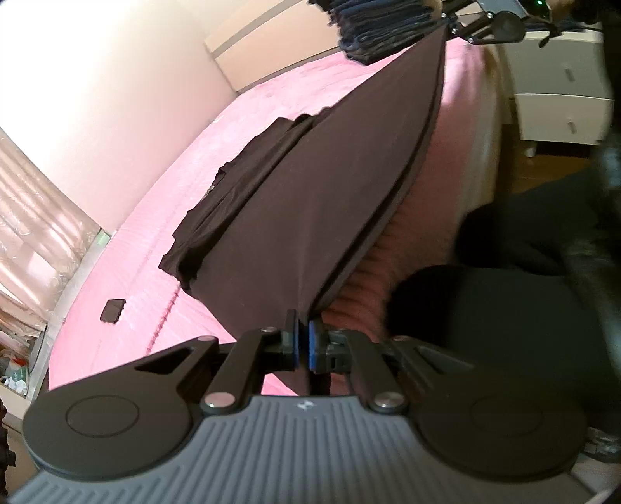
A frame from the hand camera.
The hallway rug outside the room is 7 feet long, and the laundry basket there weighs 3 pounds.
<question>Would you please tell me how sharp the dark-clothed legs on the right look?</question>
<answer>Rather blurry</answer>
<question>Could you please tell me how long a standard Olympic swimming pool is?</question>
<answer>A standard Olympic swimming pool is 50 metres long.</answer>
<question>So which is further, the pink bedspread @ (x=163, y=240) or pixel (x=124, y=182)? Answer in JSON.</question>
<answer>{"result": "pixel (x=124, y=182)"}</answer>
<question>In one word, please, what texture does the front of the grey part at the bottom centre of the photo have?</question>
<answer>Ribbed</answer>
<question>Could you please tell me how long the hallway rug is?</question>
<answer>7 feet</answer>
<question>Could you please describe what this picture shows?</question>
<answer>A gripper in the foreground holds part of a dark brown garment that is spread across a pink-covered bed, with another gripping device at the upper right and a person's dark-clothed legs beside the bed.</answer>
